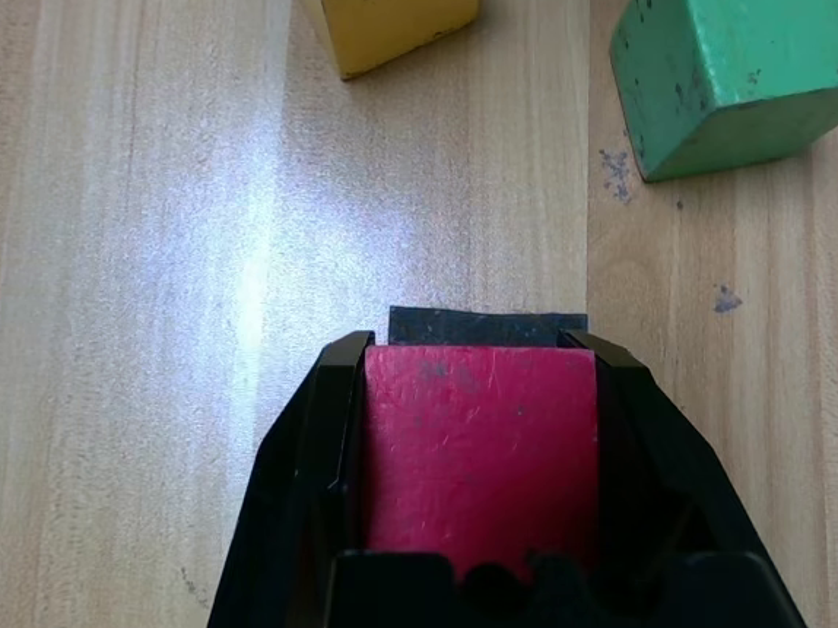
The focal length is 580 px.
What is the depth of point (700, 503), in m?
0.080
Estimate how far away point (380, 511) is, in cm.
10.0
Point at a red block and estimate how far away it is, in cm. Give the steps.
Position in the image: (478, 447)
Edges: (366, 459), (597, 463)
Apparent span = √((597 − 366)² + (463 − 459)²) = 231 px
True span ≈ 4.1 cm
Distance from the camera = focal length × true span ÷ apparent span = 580 × 4.1 ÷ 231 = 10.3 cm
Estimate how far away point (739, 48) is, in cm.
11.7
